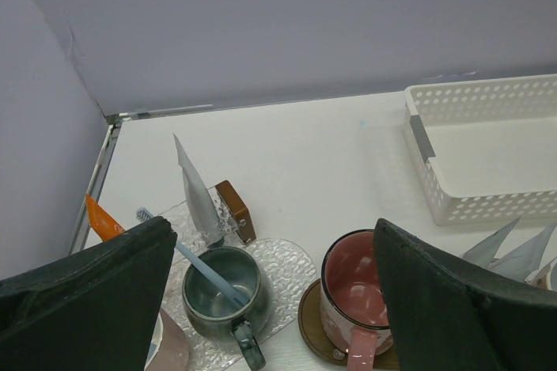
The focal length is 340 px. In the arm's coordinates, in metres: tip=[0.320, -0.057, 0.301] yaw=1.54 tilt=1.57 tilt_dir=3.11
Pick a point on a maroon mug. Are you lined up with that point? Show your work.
Maroon mug: pixel (350, 262)
Going straight down, the gripper lands at: (299, 365)
Offset right in the image ≈ 0.055 m
Offset up in the image ≈ 0.070 m
Image right, in the arm's axes = (cos(yaw), sin(yaw)) = (cos(1.54), sin(1.54)) = (0.031, 1.000)
Image up, in the arm's axes = (-sin(yaw), cos(yaw)) = (-1.000, 0.031)
Move = offset right * image right + offset up * image up = 0.055 * (0.031, 1.000) + 0.070 * (-1.000, 0.031) = (-0.068, 0.057) m
New position = tip + move = (0.320, -0.057) + (-0.068, 0.057) = (0.252, 0.000) m
Distance to move = sqrt((-0.068)^2 + 0.057^2) = 0.089 m
Lined up (within 0.02 m)? 0.089 >= 0.02, so no
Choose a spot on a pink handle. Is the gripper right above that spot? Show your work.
Pink handle: pixel (365, 338)
Going straight down, the gripper lands at: (299, 365)
Offset right in the image ≈ 0.055 m
Offset up in the image ≈ -0.008 m, after correcting for the viewing angle (in raw pixels, the point is above the landing spot)
Image right, in the arm's axes = (cos(yaw), sin(yaw)) = (cos(1.54), sin(1.54)) = (0.031, 1.000)
Image up, in the arm's axes = (-sin(yaw), cos(yaw)) = (-1.000, 0.031)
Move = offset right * image right + offset up * image up = 0.055 * (0.031, 1.000) + (-0.008) * (-1.000, 0.031) = (0.010, 0.055) m
New position = tip + move = (0.320, -0.057) + (0.010, 0.055) = (0.330, -0.002) m
Distance to move = sqrt(0.010^2 + 0.055^2) = 0.056 m
Lined up (within 0.02 m)? 0.056 >= 0.02, so no
